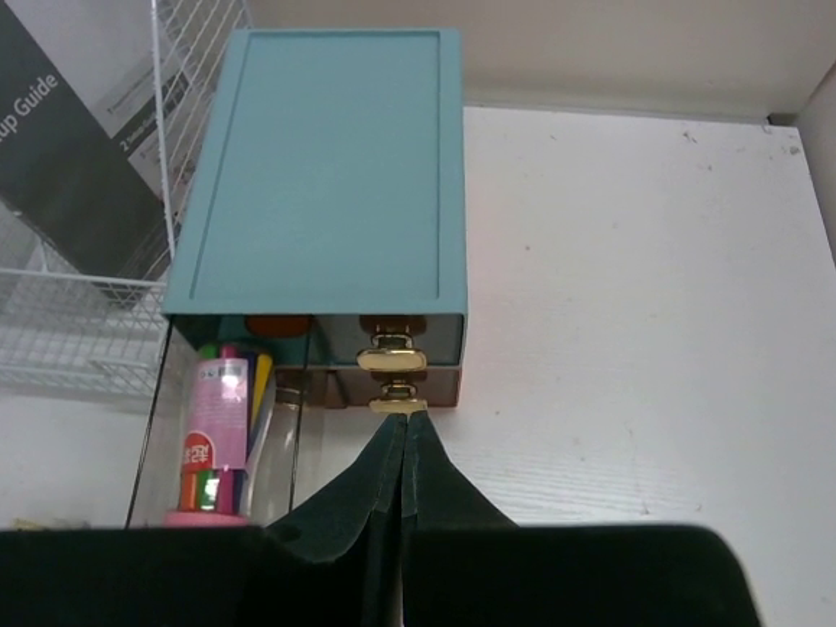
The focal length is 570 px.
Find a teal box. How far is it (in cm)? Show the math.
Pixel: (327, 159)
Edges: (201, 153), (463, 199)
Size in the image = sqrt((463 - 201)**2 + (199 - 153)**2) = 266 px
Actual size ~ 16.3 cm
Depth = focal length * actual size / size in the image = 570 * 16.3 / 266 = 34.9 cm
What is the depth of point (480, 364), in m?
0.447
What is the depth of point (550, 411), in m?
0.429
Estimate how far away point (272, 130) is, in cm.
35.7
